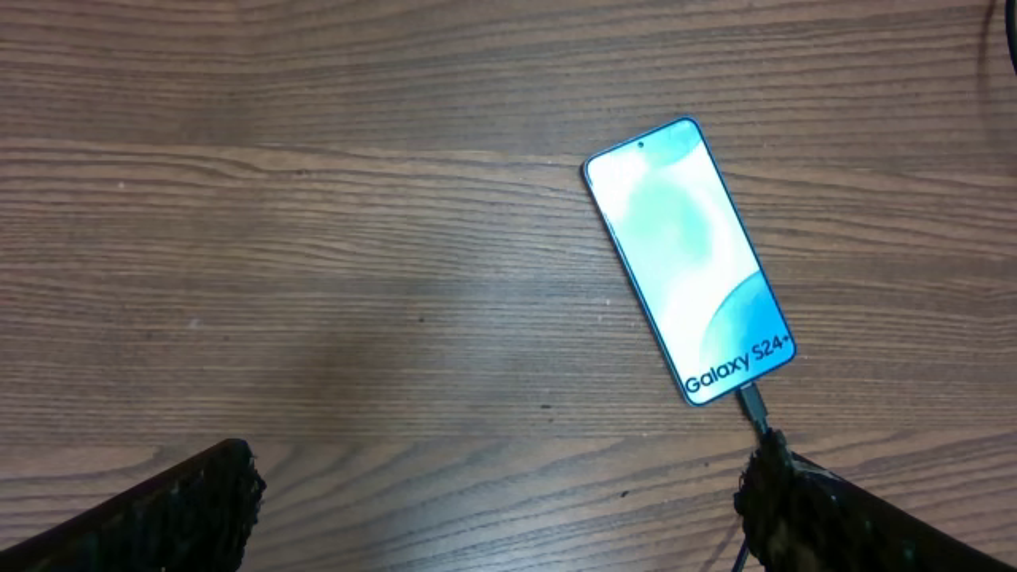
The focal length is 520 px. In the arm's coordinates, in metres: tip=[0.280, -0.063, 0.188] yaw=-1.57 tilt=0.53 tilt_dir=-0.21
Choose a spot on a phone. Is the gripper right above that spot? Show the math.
Phone: pixel (655, 181)
Where the gripper would land: (464, 366)
Gap right in the picture ~ 0.107 m
Gap up in the picture ~ 0.107 m
Picture right, in the arm's axes = (cos(yaw), sin(yaw)) = (cos(-1.57), sin(-1.57)) = (0.001, -1.000)
Picture up, in the arm's axes = (-sin(yaw), cos(yaw)) = (1.000, 0.001)
Move = gap right * picture right + gap up * picture up = 0.107 * (0.001, -1.000) + 0.107 * (1.000, 0.001) = (0.107, -0.107) m
New position = tip + move = (0.280, -0.063) + (0.107, -0.107) = (0.387, -0.170) m
Length of the move = sqrt(0.107**2 + (-0.107)**2) = 0.151 m
Lined up (within 0.02 m)? 0.151 >= 0.02, so no
